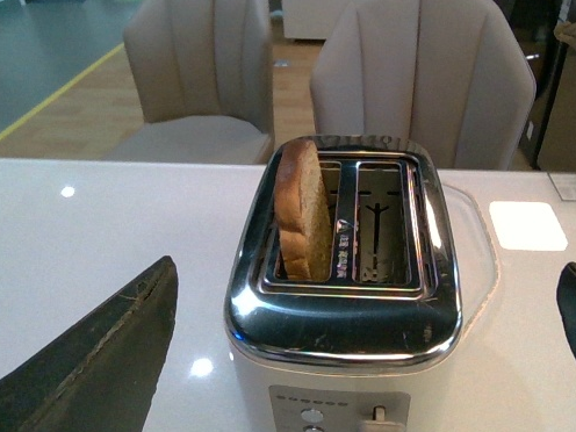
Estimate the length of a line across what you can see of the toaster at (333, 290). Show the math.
Actual size: about 14.8 cm
Edges: (228, 290), (459, 290)
Size in the image = 459 - 228 = 231 px
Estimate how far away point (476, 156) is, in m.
1.11
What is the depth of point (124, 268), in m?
0.59
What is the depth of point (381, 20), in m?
1.02
